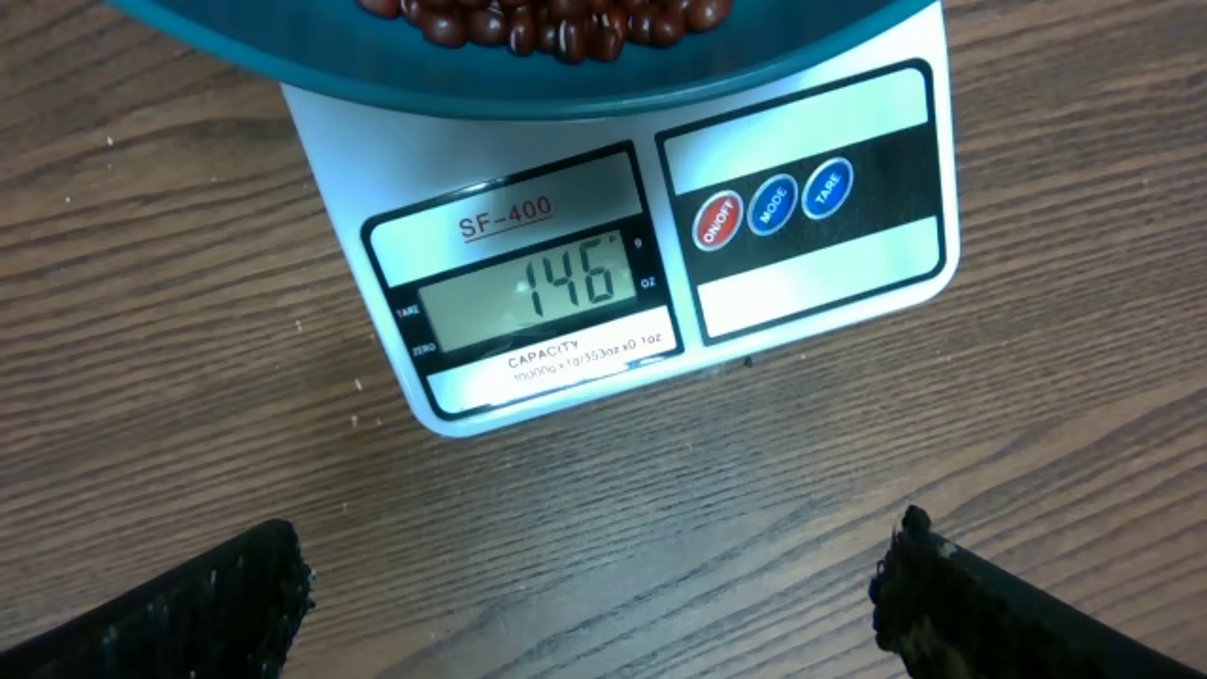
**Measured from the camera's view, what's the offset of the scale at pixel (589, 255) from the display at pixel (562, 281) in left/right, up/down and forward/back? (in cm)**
right by 0.7, up by 0.6 and back by 0.2

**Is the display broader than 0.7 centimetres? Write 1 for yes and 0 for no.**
1

